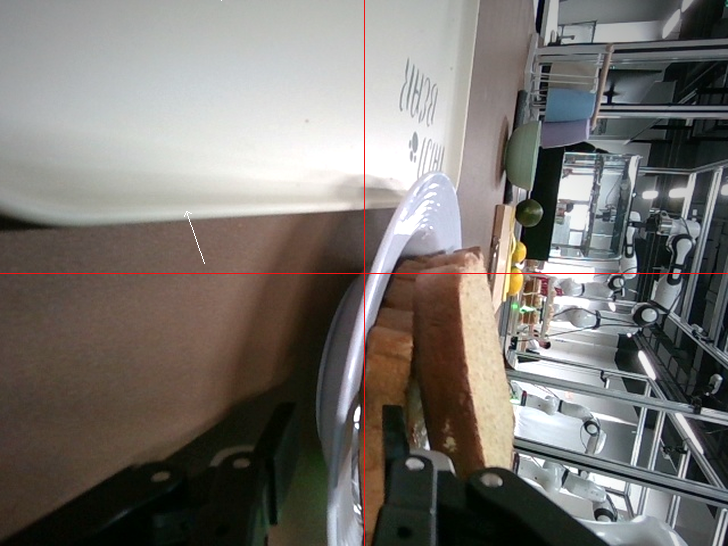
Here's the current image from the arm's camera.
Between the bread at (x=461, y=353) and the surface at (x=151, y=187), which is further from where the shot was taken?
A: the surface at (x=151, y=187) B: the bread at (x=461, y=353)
B
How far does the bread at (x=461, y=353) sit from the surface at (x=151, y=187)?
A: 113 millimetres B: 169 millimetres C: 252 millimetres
A
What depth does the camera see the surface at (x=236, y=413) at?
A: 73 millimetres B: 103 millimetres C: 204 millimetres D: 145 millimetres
D
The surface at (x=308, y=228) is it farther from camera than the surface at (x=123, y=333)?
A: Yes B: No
A
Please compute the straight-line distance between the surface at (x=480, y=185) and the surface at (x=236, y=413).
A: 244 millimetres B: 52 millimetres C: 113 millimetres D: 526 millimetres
D
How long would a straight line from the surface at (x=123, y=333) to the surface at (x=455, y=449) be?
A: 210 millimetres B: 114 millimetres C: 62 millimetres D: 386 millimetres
B
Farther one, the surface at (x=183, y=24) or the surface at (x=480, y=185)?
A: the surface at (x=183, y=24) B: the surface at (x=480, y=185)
B
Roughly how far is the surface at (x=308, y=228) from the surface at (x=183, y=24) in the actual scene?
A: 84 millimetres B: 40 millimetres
A
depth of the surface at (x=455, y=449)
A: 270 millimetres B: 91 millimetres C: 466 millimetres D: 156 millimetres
D
